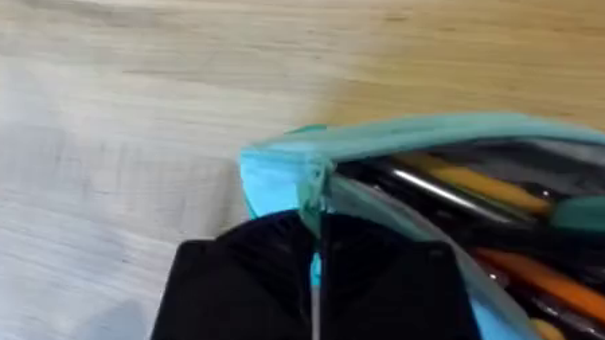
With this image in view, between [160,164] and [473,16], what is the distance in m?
0.205

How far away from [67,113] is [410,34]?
0.743 ft

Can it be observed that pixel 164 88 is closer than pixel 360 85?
No

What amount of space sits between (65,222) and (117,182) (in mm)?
43

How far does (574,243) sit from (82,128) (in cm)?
29.1

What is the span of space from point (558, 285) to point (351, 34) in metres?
0.176

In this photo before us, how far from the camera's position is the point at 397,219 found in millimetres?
189

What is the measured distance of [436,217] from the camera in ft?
0.767

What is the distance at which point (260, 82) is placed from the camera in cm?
30.1

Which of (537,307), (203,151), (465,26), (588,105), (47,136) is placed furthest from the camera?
(47,136)

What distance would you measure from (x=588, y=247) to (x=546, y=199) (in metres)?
0.031

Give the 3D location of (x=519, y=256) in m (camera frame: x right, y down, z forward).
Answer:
(0.097, 0.039, 0.218)

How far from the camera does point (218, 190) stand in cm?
29.4

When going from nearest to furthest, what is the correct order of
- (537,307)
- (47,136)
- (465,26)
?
(537,307) < (465,26) < (47,136)

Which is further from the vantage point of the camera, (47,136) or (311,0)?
(47,136)

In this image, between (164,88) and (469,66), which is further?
(164,88)

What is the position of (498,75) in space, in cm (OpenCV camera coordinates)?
(10.8, -5.2, 26.9)

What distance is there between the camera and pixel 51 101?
1.096 ft

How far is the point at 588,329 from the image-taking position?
0.205m

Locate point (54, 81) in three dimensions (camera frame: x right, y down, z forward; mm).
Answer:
(-168, -60, 337)

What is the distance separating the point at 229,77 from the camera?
0.307 m

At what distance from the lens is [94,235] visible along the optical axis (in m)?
0.307

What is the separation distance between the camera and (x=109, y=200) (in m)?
0.309
